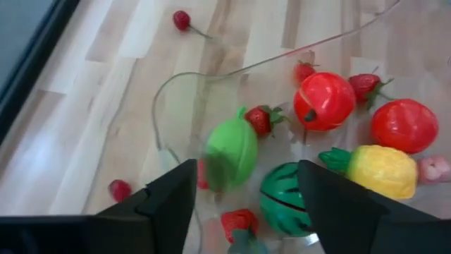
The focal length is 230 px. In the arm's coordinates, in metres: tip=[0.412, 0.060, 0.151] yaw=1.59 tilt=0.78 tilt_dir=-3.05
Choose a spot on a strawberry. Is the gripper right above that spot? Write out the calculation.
Strawberry: at (240, 219)
Going straight down, the gripper lands at: (247, 204)
Offset right in the picture ~ -0.007 m
Offset up in the picture ~ -0.016 m
Picture right, in the arm's axes = (cos(yaw), sin(yaw)) = (cos(1.59), sin(1.59)) = (-0.019, 1.000)
Picture up, in the arm's axes = (-sin(yaw), cos(yaw)) = (-1.000, -0.019)
Move = offset right * picture right + offset up * picture up = -0.007 * (-0.019, 1.000) + (-0.016) * (-1.000, -0.019) = (0.016, -0.007) m
Target = tip + move = (0.412, 0.060) + (0.016, -0.007) = (0.428, 0.053) m
Distance to move = sqrt(0.016**2 + (-0.007)**2) = 0.017 m
Lined up (within 0.02 m)? 0.017 < 0.02, so yes
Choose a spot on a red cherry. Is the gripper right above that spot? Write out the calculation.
Red cherry: at (120, 188)
Going straight down, the gripper lands at: (247, 204)
Offset right in the picture ~ -0.132 m
Offset up in the picture ~ 0.015 m
Picture right, in the arm's axes = (cos(yaw), sin(yaw)) = (cos(1.59), sin(1.59)) = (-0.019, 1.000)
Picture up, in the arm's axes = (-sin(yaw), cos(yaw)) = (-1.000, -0.019)
Move = offset right * picture right + offset up * picture up = -0.132 * (-0.019, 1.000) + 0.015 * (-1.000, -0.019) = (-0.012, -0.132) m
Target = tip + move = (0.412, 0.060) + (-0.012, -0.132) = (0.400, -0.072) m
Distance to move = sqrt((-0.012)**2 + (-0.132)**2) = 0.133 m
Lined up (within 0.02 m)? 0.133 >= 0.02, so no
